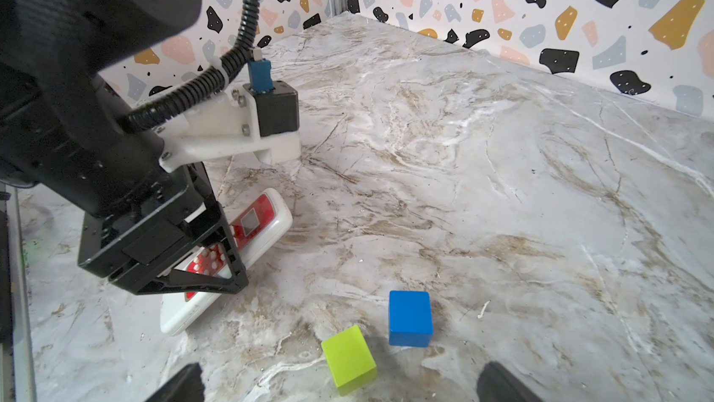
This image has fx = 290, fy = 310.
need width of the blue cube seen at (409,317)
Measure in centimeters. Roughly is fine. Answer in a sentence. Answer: The real width of the blue cube seen at (409,317) is roughly 3 centimeters.
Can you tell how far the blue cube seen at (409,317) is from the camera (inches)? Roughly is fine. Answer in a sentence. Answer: The estimated depth of the blue cube seen at (409,317) from the camera is 8 inches.
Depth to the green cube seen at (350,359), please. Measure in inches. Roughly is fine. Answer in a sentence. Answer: In this image, the depth of the green cube seen at (350,359) is roughly 8 inches.
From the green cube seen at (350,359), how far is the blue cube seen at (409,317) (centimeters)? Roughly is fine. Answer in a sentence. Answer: The estimated distance from the blue cube seen at (409,317) to the green cube seen at (350,359) is 5 centimeters.
